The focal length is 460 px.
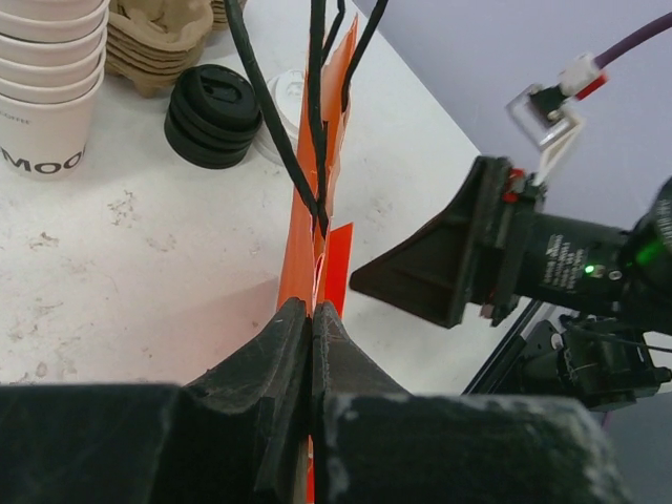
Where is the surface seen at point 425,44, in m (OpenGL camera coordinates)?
(0.149, 0.345, -0.759)

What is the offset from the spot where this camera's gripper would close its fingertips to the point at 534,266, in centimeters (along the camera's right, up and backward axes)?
(12.6, 1.0, -12.1)

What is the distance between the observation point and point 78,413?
1.27 inches

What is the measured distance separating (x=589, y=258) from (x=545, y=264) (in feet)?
0.07

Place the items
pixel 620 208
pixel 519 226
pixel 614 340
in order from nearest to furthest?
pixel 519 226
pixel 614 340
pixel 620 208

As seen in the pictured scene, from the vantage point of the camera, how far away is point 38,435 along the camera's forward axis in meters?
0.03

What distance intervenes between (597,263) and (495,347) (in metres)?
0.32

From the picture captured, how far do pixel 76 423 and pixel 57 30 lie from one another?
0.987 feet

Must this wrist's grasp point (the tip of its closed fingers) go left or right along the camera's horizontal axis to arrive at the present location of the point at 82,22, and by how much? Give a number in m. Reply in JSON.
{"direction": "left", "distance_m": 0.142}

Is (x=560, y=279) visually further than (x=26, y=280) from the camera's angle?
No

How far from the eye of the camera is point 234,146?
448mm

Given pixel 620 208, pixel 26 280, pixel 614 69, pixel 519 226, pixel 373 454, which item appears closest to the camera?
pixel 373 454

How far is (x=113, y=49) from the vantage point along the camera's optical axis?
402 mm

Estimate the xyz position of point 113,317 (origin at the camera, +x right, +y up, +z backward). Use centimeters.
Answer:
(-18.1, -5.3, -36.3)

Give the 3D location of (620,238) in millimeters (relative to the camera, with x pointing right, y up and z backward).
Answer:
(161, 7, -260)

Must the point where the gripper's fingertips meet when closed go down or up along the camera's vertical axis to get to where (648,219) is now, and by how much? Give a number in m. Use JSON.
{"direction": "up", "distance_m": 0.034}

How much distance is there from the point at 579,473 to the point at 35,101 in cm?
35.9

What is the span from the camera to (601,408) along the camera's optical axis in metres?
0.45

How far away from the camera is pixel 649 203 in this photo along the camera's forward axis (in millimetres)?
651

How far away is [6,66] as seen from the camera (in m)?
0.27

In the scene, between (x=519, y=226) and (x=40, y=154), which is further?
(x=40, y=154)

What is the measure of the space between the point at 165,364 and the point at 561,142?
33.1cm

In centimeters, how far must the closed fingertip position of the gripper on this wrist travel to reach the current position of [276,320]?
3.0

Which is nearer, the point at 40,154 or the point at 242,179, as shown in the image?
the point at 40,154

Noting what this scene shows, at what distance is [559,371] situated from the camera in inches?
19.02

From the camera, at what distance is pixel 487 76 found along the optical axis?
0.72m

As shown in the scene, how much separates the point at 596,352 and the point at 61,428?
49.0 centimetres
